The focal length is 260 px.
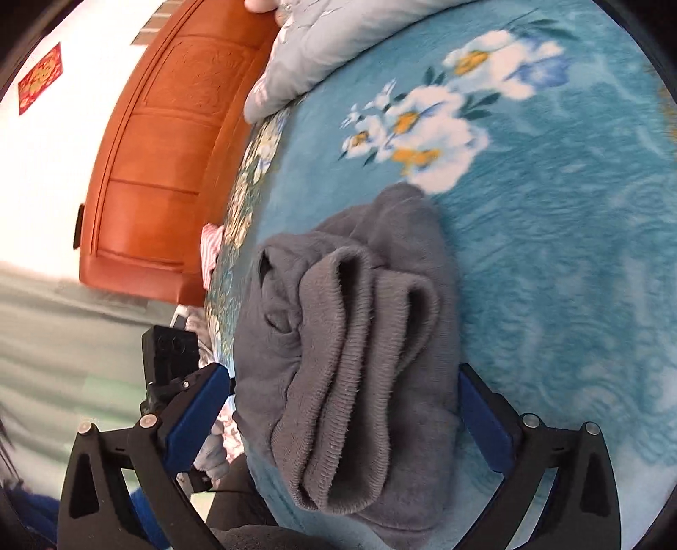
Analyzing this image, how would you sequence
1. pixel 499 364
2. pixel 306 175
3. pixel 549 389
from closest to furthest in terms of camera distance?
pixel 549 389, pixel 499 364, pixel 306 175

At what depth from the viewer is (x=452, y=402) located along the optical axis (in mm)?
92

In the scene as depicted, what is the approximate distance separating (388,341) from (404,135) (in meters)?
0.144

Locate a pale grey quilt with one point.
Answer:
(338, 38)

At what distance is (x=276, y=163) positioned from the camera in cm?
40.6

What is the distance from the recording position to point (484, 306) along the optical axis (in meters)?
0.097

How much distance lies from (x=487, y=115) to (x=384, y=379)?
139 millimetres

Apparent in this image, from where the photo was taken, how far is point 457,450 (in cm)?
9.0

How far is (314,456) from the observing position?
0.290ft

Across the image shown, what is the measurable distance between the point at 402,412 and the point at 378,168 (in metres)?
0.161

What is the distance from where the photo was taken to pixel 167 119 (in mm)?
614

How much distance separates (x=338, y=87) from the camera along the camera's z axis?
0.839 ft

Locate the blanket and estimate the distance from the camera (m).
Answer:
[550,253], 0.073 m

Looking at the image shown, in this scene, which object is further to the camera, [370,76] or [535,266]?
[370,76]

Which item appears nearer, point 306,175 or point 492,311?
point 492,311

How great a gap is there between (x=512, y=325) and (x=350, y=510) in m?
0.102

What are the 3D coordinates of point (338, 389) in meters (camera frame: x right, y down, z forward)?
(0.000, 0.037, 0.092)

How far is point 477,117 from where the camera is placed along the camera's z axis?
10.2 centimetres

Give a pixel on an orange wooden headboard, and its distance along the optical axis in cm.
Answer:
[169, 148], 65.4 cm

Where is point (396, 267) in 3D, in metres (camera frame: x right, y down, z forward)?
(0.026, -0.010, 0.111)
